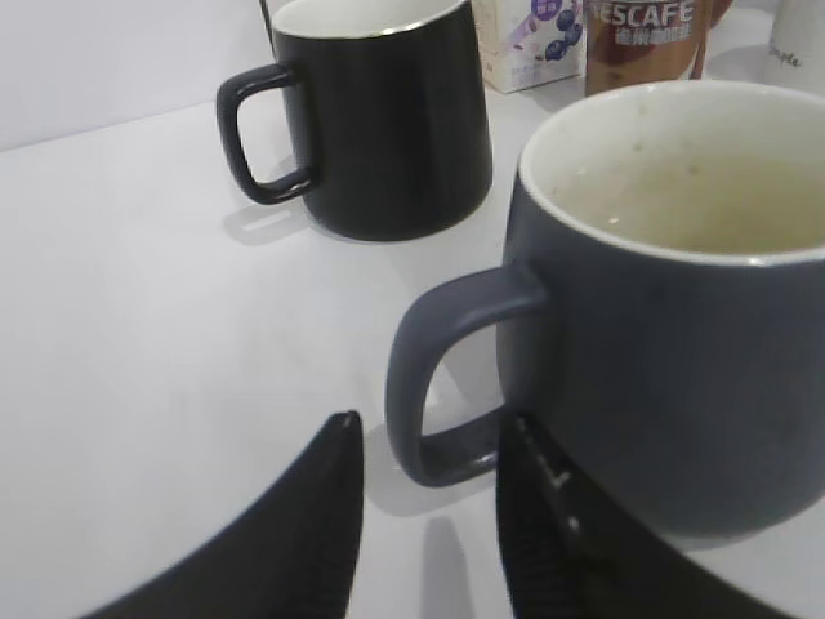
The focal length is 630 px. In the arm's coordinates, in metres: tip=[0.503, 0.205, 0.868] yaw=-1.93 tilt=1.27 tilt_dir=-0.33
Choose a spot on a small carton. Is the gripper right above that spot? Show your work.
Small carton: at (531, 39)
Going straight down, the gripper lands at: (442, 584)
Error right in the image ≈ 0.063 m
Error up in the image ≈ 0.310 m
Image right, in the arm's axes = (cos(yaw), sin(yaw)) = (cos(-1.93), sin(-1.93)) = (-0.352, -0.936)
Image up, in the arm's axes = (-sin(yaw), cos(yaw)) = (0.936, -0.352)
Move = error right * image right + error up * image up = 0.063 * (-0.352, -0.936) + 0.310 * (0.936, -0.352) = (0.268, -0.168) m
Target = tip + move = (0.503, 0.205) + (0.268, -0.168) = (0.771, 0.037) m
Length of the move = sqrt(0.268^2 + (-0.168)^2) = 0.316 m
Lined up (within 0.02 m)? 0.316 >= 0.02, so no
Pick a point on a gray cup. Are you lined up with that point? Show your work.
Gray cup: at (668, 364)
Going straight down, the gripper lands at: (442, 584)
Error right in the image ≈ 0.046 m
Error up in the image ≈ 0.010 m
Image right, in the arm's axes = (cos(yaw), sin(yaw)) = (cos(-1.93), sin(-1.93)) = (-0.352, -0.936)
Image up, in the arm's axes = (-sin(yaw), cos(yaw)) = (0.936, -0.352)
Move = error right * image right + error up * image up = 0.046 * (-0.352, -0.936) + 0.010 * (0.936, -0.352) = (-0.007, -0.047) m
Target = tip + move = (0.503, 0.205) + (-0.007, -0.047) = (0.496, 0.158) m
Length of the move = sqrt((-0.007)^2 + (-0.047)^2) = 0.048 m
Lined up (within 0.02 m)? 0.048 >= 0.02, so no
